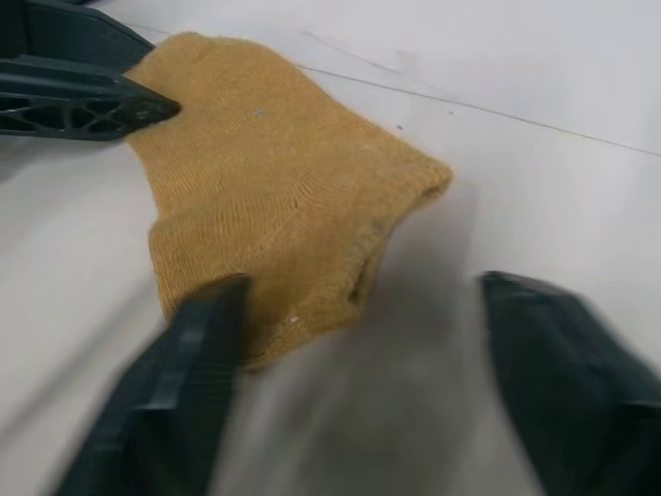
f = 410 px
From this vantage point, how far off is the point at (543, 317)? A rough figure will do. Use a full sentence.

The camera depth at the point at (543, 317) is 7 centimeters.

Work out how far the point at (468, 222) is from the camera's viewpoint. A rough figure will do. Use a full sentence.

Looking through the camera, the point at (468, 222) is about 12 centimeters away.

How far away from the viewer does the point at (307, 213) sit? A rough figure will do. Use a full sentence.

From the lens, the point at (307, 213) is about 12 centimeters away.

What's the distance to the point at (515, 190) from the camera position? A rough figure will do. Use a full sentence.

Looking through the camera, the point at (515, 190) is about 13 centimeters away.

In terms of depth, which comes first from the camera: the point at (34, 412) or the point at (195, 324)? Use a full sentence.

Of the point at (34, 412) and the point at (195, 324), the lower depth value goes to the point at (195, 324).

